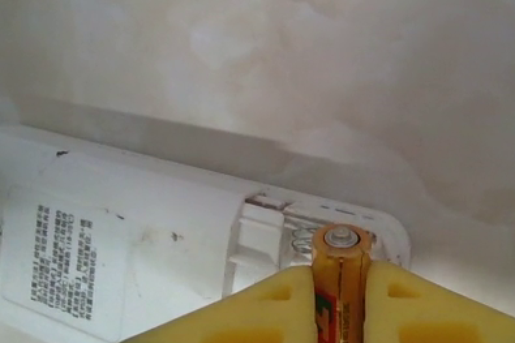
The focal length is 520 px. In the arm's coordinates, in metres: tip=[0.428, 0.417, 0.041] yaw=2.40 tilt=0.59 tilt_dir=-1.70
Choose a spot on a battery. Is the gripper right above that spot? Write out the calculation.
Battery: pixel (339, 244)
Spot straight below the gripper: (378, 254)
Error right in the image ≈ 0.004 m
Error up in the image ≈ 0.010 m
Image right, in the arm's axes = (cos(yaw), sin(yaw)) = (cos(2.40), sin(2.40)) = (-0.737, 0.675)
Image up, in the arm's axes = (-sin(yaw), cos(yaw)) = (-0.675, -0.737)
Move = error right × image right + error up × image up = 0.004 × (-0.737, 0.675) + 0.010 × (-0.675, -0.737) = (-0.010, -0.005) m
Goal = tip + move = (0.428, 0.417) + (-0.010, -0.005) = (0.418, 0.412) m
Distance to move = √((-0.010)² + (-0.005)²) = 0.011 m
Lined up (within 0.02 m)? 0.011 < 0.02, so yes
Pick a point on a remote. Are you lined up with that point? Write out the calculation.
Remote: pixel (112, 251)
Spot straight below the gripper: (378, 254)
Error right in the image ≈ -0.059 m
Error up in the image ≈ 0.000 m
Image right, in the arm's axes = (cos(yaw), sin(yaw)) = (cos(2.40), sin(2.40)) = (-0.737, 0.675)
Image up, in the arm's axes = (-sin(yaw), cos(yaw)) = (-0.675, -0.737)
Move = error right × image right + error up × image up = -0.059 × (-0.737, 0.675) + 0.000 × (-0.675, -0.737) = (0.043, -0.040) m
Goal = tip + move = (0.428, 0.417) + (0.043, -0.040) = (0.471, 0.377) m
Distance to move = √(0.043² + (-0.040)²) = 0.059 m
Lined up (within 0.02 m)? 0.059 ≥ 0.02, so no
